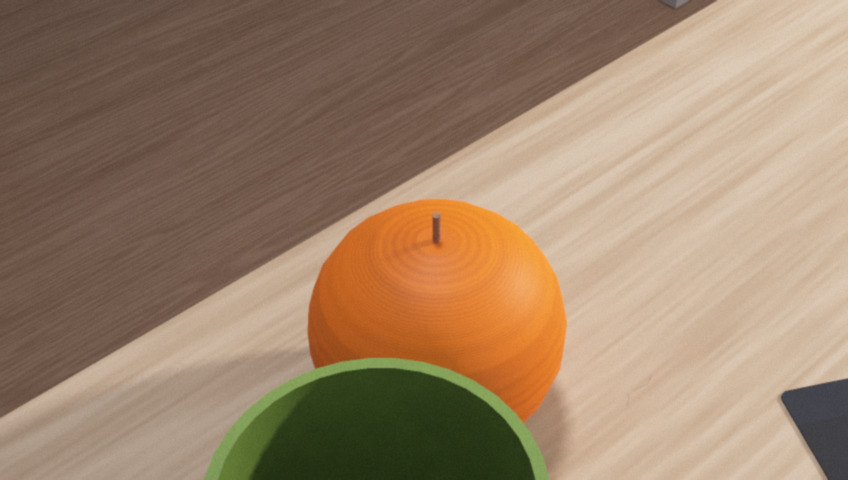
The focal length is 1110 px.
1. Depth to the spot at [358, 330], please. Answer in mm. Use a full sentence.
Seen from the camera, the spot at [358, 330] lies at a depth of 318 millimeters.
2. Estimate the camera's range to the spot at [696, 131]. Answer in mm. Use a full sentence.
In camera coordinates, the spot at [696, 131] has a depth of 481 millimeters.
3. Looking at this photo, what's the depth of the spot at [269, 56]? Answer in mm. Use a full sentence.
Relative to the camera, the spot at [269, 56] sits at a depth of 1863 millimeters.
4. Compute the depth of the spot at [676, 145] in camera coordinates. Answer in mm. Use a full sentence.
The picture puts the spot at [676, 145] at a depth of 474 millimeters.
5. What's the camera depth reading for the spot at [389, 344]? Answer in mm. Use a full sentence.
Looking through the camera, the spot at [389, 344] is about 314 millimeters away.
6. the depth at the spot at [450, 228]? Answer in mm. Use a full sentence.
The camera depth at the spot at [450, 228] is 329 millimeters.
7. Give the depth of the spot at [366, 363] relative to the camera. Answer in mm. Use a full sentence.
The camera depth at the spot at [366, 363] is 263 millimeters.
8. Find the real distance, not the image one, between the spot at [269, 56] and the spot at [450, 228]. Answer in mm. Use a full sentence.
The distance separating the spot at [269, 56] and the spot at [450, 228] is roughly 1586 millimeters.
